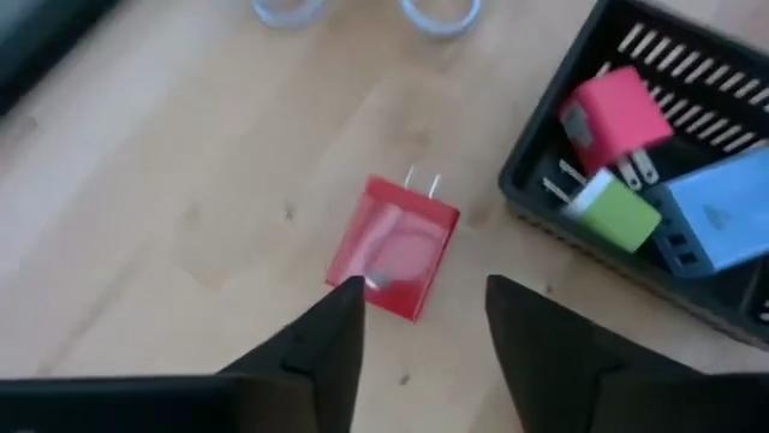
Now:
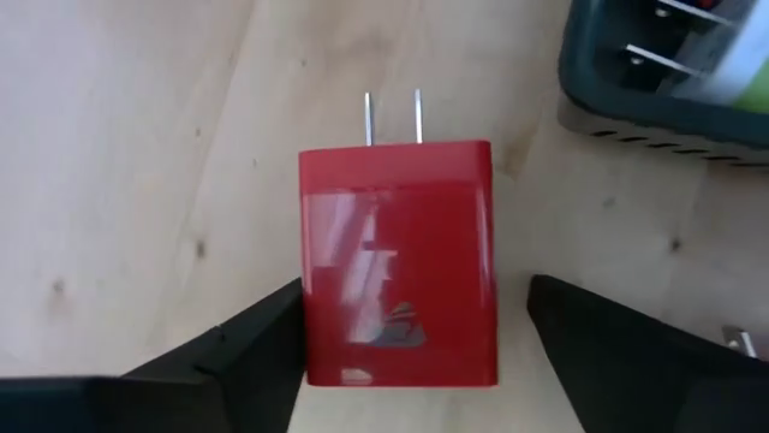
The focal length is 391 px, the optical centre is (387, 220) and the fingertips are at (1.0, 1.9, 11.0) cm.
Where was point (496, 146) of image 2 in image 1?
[467, 211]
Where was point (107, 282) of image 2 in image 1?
[226, 216]
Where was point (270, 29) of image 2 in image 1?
[370, 115]
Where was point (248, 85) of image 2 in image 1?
[348, 139]
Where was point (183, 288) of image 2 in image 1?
[271, 232]
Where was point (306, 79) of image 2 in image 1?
[380, 145]
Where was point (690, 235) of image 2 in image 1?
[557, 287]
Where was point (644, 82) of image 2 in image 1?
[553, 203]
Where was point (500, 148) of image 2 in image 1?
[471, 212]
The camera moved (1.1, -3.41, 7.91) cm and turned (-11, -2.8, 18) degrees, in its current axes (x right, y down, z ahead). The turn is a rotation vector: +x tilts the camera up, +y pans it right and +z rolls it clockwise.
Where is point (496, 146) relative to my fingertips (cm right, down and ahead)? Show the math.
In image 1: (467, 211)
Lens distortion: small
With the camera's turn undone = (467, 211) rotated by (11, 2.8, -18) degrees = (471, 107)
Parallax in y = 107 − 146 = -39 px
Pixels from centre = 107 − 220 = -113 px
Depth = (focal length × move down − pixels from centre × move ahead) / parallax = (391 × (-3.41) − (-113) × 7.91) / (-39) = (-1333.31 − (-893.83)) / (-39) = -439.48 / (-39) = 11.3 cm
Right of the camera = (x − centre x) × depth / focal length = (496 − 387) × 11.3 / 391 = 3.2 cm
Down from the camera = (y − centre y) × depth / focal length = (146 − 220) × 11.3 / 391 = -2.1 cm
From the fingertips = (right, down, depth) − fingertips = (3.2, -2.1, 11.3) − (1.0, 1.9, 11.0) = (2.2, -4.0, 0.3) cm
Between the fingers? no
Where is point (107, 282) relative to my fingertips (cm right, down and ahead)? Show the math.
In image 1: (226, 216)
Lens distortion: small
With the camera's turn undone = (226, 216) rotated by (11, 2.8, -18) degrees = (241, 189)
Parallax in x = 241 − 107 = 134 px
Pixels from centre = 241 − 387 = -146 px
Depth = (focal length × move right − pixels from centre × move ahead) / parallax = (391 × 1.1 − (-146) × 7.91) / 134 = (430.1 − (-1154.86)) / 134 = 1584.96 / 134 = 11.8 cm
Right of the camera ≈ -8.6 cm
Down from the camera ≈ 1.9 cm
From the fingertips = (right, down, depth) − fingertips = (-8.6, 1.9, 11.8) − (1.0, 1.9, 11.0) = (-9.6, 0.0, 0.8) cm
Between the fingers? no
